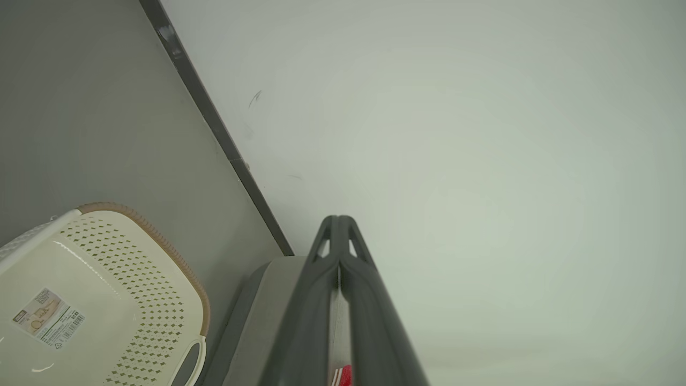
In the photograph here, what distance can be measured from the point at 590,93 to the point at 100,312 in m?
1.19

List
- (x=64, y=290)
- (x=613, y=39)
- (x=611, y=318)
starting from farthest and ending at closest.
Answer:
(x=611, y=318), (x=613, y=39), (x=64, y=290)

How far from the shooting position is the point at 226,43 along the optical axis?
2.174 feet

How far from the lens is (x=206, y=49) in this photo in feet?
2.21

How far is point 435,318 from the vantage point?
1175mm

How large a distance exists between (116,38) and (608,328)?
1.99 m

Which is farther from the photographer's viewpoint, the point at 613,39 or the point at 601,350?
the point at 601,350

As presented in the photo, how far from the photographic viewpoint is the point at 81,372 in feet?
1.35

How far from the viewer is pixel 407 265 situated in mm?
1017

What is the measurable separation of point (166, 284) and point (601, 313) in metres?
1.54

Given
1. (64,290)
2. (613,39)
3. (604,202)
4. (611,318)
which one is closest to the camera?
(64,290)

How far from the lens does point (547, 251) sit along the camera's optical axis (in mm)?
896

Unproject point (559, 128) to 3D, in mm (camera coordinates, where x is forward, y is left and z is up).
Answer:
(683, -586, 207)

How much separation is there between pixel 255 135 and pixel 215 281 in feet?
1.52

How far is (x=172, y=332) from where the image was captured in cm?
46.9

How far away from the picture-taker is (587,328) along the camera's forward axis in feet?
3.56

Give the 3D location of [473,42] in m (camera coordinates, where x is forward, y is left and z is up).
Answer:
(0.608, -0.312, 0.391)

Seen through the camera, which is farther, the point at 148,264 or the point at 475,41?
the point at 475,41

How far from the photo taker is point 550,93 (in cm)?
64.0

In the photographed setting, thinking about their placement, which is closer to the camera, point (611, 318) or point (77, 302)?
point (77, 302)

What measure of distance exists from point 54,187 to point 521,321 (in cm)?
155.4

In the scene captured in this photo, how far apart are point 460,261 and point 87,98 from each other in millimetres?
1150

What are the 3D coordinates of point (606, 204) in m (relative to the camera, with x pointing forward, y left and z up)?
(0.780, -0.828, 0.002)
